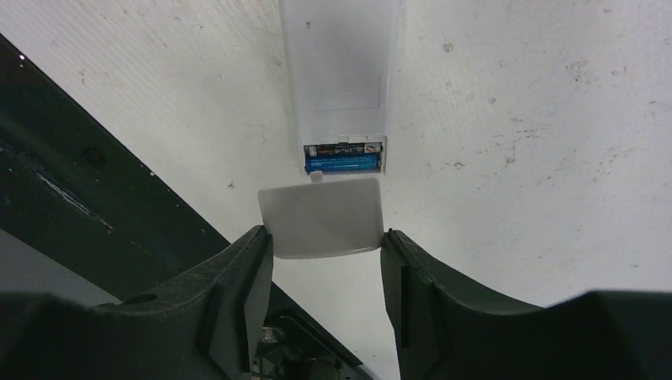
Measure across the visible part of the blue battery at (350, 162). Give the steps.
Actual size ≈ 4.3 cm
Endpoints: (305, 165), (377, 161)
Apparent size = √((377 − 305)² + (165 − 161)²) = 72 px
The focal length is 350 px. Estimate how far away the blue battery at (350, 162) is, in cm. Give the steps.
Distance from the camera = focal length × actual size / apparent size = 350 × 4.3 / 72 = 20.9 cm
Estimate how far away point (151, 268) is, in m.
0.283
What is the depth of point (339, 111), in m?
0.181
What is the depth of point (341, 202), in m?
0.137
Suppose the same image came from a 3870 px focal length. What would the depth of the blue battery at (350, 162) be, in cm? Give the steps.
Distance from the camera = focal length × actual size / apparent size = 3870 × 4.3 / 72 = 231.1 cm
